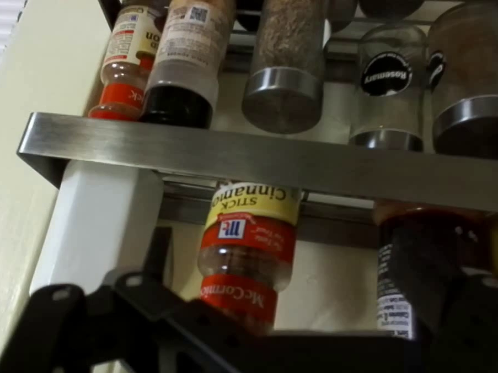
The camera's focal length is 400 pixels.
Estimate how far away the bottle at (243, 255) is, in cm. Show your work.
True size ≈ 4.2 cm
Endpoints: (200, 249), (292, 263)
Size in the image = √((292 − 200)² + (263 − 249)²) = 93 px
Depth = focal length × true size ÷ size in the image = 400 × 4.2 ÷ 93 = 18.1 cm
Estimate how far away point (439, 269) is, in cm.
12.7
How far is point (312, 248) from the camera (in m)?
0.27
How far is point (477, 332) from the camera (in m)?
0.09
